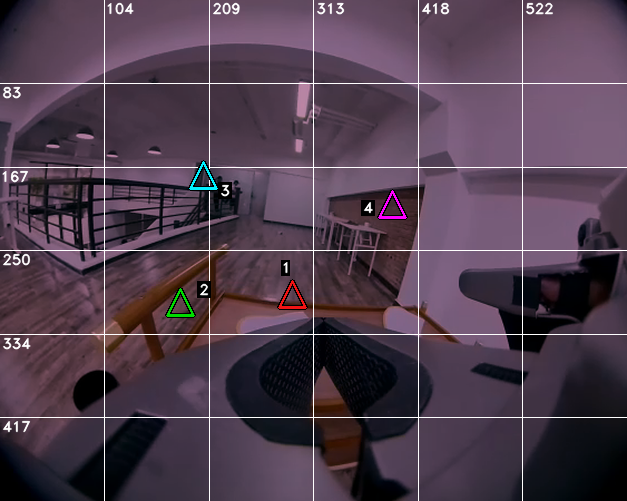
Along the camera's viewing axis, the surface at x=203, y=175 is 4.62 meters out.
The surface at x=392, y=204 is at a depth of 2.35 meters.
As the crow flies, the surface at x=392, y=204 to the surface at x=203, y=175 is 5.56 meters.
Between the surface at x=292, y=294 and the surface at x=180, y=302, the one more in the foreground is the surface at x=180, y=302.
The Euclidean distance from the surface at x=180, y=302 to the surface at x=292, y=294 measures 1.08 meters.
